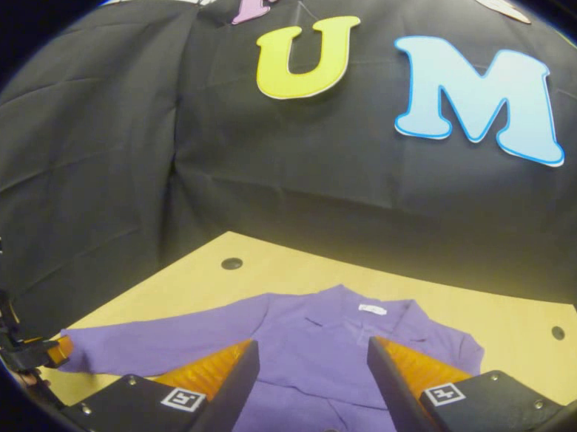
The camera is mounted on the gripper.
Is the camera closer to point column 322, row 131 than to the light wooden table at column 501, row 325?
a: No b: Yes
a
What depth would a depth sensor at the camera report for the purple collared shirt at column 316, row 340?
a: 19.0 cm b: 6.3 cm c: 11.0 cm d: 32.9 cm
d
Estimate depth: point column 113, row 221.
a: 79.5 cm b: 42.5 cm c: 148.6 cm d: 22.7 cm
a
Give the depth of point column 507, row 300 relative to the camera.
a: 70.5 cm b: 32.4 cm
b
